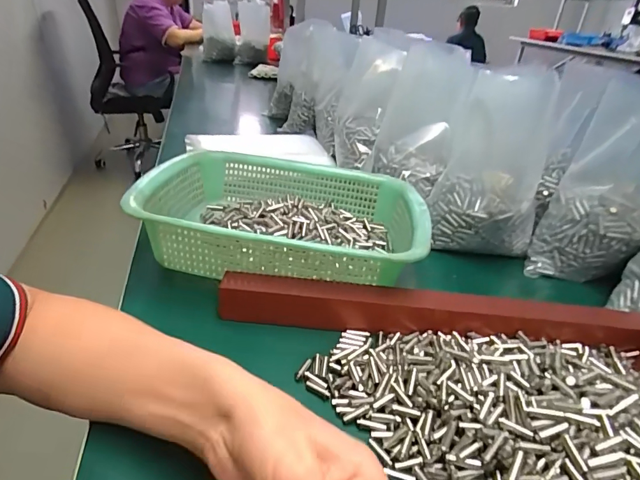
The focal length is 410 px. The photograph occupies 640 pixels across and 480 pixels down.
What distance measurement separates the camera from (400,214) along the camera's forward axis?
51.9cm

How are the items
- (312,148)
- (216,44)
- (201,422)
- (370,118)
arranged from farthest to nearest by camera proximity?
(216,44)
(312,148)
(370,118)
(201,422)

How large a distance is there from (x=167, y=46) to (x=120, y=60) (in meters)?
0.27

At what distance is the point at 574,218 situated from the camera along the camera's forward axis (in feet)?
1.52

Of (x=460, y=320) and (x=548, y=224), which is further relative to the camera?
(x=548, y=224)

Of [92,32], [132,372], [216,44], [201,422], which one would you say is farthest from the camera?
[92,32]

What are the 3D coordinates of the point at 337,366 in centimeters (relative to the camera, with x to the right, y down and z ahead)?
(1.5, 10.4, 33.6)

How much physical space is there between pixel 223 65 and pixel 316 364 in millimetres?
1693

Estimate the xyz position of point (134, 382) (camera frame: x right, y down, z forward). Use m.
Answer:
(-0.111, 0.085, 0.246)

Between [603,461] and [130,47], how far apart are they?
2670mm

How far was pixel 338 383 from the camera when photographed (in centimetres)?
31.4

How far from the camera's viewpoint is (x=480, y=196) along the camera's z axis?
478 millimetres

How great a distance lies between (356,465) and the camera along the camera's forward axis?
0.20 metres

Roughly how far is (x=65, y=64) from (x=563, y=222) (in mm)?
2754

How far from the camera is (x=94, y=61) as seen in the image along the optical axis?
2259mm

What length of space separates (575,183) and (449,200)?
14.5 cm

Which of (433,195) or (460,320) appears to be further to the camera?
(433,195)

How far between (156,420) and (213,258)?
0.17 meters

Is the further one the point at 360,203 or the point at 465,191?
the point at 360,203

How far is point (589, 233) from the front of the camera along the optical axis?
448mm

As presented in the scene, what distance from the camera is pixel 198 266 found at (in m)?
0.40

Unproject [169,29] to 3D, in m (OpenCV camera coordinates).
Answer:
(-0.776, -1.085, 2.074)

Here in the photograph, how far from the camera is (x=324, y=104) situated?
32.20 inches
